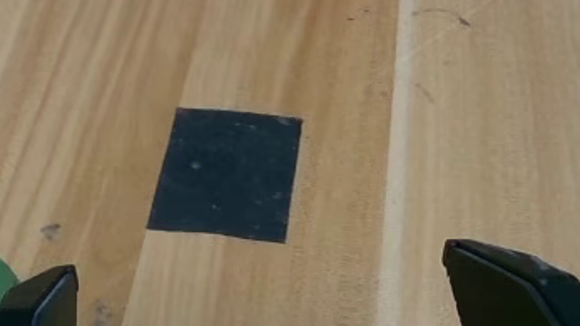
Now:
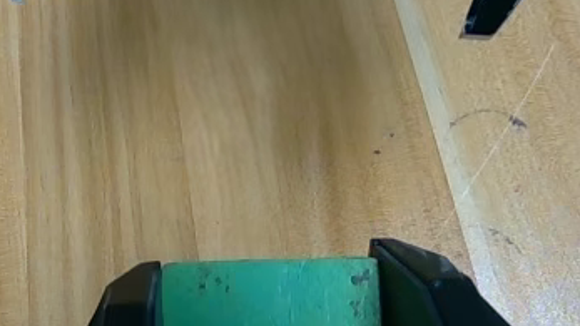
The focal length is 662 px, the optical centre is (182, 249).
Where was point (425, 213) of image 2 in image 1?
[370, 63]
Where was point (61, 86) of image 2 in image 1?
out of view
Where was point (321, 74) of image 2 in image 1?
out of view
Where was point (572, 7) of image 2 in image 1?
out of view
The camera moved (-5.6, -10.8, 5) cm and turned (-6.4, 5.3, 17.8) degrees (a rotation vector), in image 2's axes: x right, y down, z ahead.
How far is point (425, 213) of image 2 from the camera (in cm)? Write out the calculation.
Match in image 1: (370, 63)
Lens distortion: small
Corrected for the turn = (370, 63) rotated by (6.4, -5.3, -17.8) degrees = (234, -56)
Disparity in y = -56 − 213 = -269 px
Pixels from centre = -56 − 249 = -305 px
Depth = (focal length × move down − pixels from centre × move ahead) ÷ disparity = (662 × (-10.8) − (-305) × 5) ÷ (-269) = (-7149.6 − (-1525)) ÷ (-269) = -5624.6 ÷ (-269) = 20.9 cm
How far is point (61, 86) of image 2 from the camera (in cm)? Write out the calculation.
Match in image 1: out of view, so can't triangulate
Depth by eye ≈ 24.6 cm
